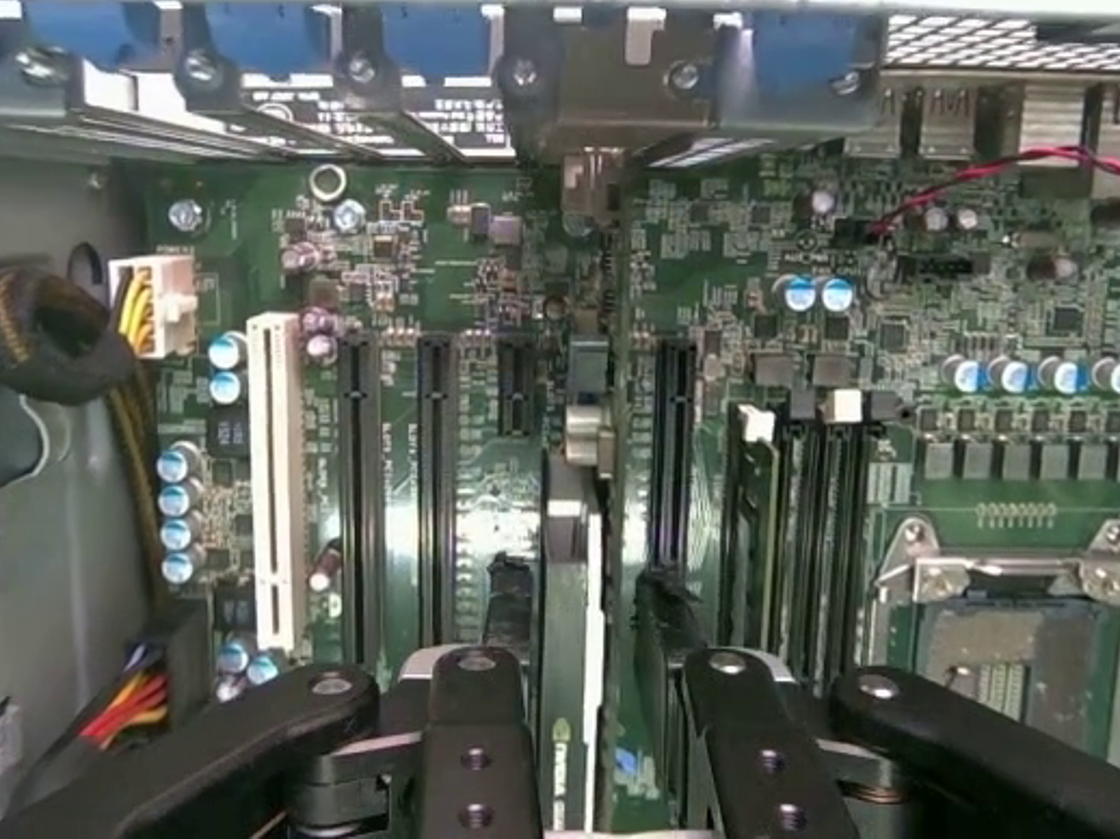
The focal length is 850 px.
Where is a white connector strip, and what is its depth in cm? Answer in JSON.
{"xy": [277, 472], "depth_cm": 21.6}
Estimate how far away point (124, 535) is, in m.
0.220
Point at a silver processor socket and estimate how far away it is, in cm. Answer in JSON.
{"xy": [1004, 634], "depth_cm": 23.2}
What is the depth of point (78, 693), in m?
0.201
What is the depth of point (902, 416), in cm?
22.6
